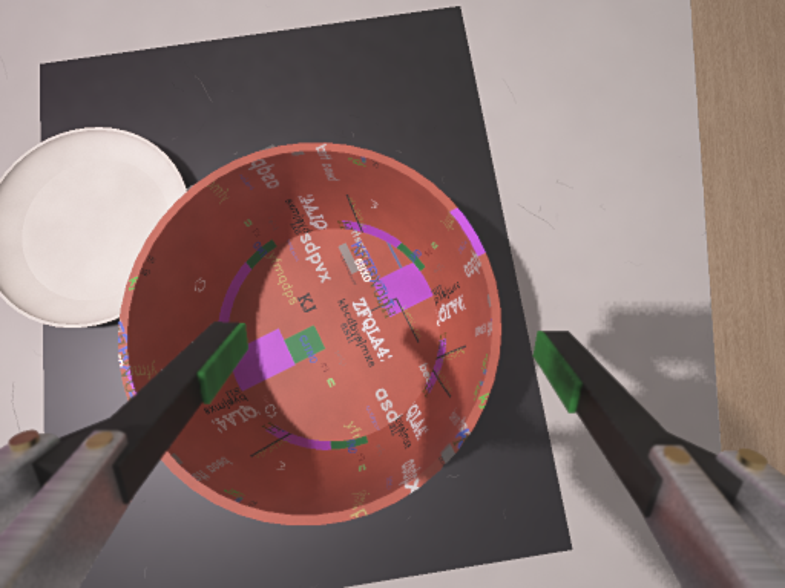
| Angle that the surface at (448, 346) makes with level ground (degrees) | 64 |
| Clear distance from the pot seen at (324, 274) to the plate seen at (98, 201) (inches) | 1 |
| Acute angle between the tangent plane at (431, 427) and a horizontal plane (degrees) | 78 |
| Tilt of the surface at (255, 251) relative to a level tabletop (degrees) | 61 |
